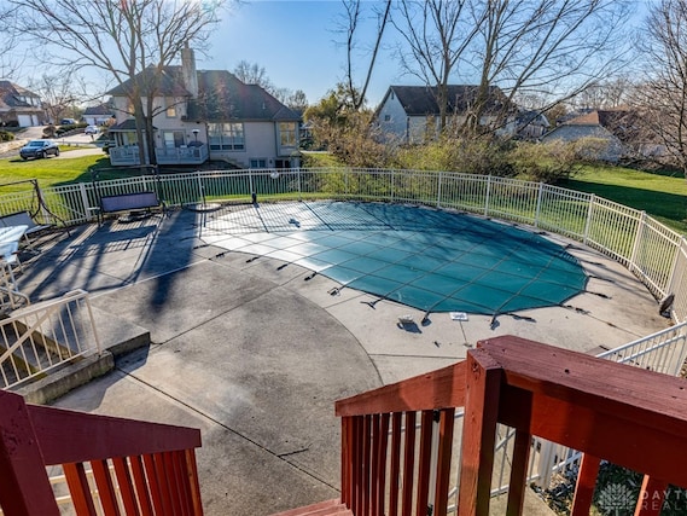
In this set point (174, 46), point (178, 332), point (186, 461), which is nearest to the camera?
point (186, 461)

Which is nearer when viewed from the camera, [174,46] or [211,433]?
[211,433]

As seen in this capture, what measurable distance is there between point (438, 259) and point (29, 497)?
8357 millimetres

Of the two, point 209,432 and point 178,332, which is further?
point 178,332

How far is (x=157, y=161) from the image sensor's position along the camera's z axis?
85.2 ft

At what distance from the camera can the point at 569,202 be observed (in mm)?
10105

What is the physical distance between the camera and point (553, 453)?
122 inches

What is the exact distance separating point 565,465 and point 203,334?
14.7ft

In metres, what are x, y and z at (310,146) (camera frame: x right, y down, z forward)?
(-3.33, -11.42, 41.96)

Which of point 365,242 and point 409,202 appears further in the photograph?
point 409,202

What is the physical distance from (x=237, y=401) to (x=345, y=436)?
87.8 inches

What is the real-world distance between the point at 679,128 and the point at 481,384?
17655 mm

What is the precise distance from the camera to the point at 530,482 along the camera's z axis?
126 inches

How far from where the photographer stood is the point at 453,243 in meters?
9.82

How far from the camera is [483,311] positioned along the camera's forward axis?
21.2 feet

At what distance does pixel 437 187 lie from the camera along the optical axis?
13195 millimetres

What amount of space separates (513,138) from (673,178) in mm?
18386

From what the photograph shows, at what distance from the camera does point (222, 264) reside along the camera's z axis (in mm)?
8309

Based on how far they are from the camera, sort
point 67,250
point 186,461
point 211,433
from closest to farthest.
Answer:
point 186,461
point 211,433
point 67,250

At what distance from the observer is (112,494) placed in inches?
53.3

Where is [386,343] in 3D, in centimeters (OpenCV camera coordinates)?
(59, 116, 552)

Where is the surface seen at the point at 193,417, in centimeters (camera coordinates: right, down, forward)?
(-150, 159, 409)

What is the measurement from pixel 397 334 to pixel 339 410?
3.45 meters
